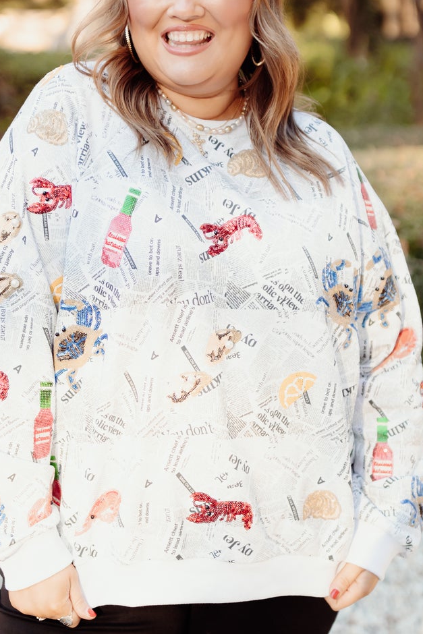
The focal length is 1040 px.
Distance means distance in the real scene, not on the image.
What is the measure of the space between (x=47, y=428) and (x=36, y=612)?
9.4 inches

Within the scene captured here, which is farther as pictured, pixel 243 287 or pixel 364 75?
pixel 364 75

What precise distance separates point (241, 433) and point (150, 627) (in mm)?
295

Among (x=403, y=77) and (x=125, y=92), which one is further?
(x=403, y=77)

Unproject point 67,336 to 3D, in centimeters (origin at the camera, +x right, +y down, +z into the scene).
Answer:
(-20, 3, 145)

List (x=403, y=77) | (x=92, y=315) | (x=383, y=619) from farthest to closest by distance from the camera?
(x=403, y=77)
(x=383, y=619)
(x=92, y=315)

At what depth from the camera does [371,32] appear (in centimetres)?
1328

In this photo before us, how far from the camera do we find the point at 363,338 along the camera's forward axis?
167 cm

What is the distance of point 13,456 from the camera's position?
4.49ft

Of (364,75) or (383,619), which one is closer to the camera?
(383,619)

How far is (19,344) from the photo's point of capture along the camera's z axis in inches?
54.2

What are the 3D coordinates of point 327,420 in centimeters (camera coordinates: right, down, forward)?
(17, 15, 155)

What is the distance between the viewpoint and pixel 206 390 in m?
1.46

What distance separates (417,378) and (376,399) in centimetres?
8

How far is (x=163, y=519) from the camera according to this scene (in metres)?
1.44

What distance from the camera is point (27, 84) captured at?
29.5ft

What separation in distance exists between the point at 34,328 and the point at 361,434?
590 millimetres

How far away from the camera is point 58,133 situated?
1450mm

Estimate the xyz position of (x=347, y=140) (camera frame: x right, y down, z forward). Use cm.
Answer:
(92, -120, 701)

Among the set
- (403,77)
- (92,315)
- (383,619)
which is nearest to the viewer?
(92,315)

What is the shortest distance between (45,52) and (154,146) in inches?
339

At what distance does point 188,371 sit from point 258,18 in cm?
56

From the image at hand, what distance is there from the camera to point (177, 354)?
1.45 m
